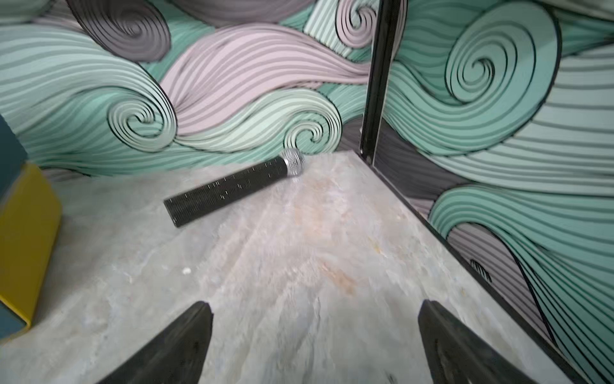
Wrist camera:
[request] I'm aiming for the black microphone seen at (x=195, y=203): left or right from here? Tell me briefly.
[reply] Left, as far as I can tell.
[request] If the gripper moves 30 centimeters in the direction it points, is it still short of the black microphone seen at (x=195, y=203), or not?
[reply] No
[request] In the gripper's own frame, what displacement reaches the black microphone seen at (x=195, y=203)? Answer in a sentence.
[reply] It's 16.2 centimeters left, 6.0 centimeters down and 19.3 centimeters forward in the gripper's frame.
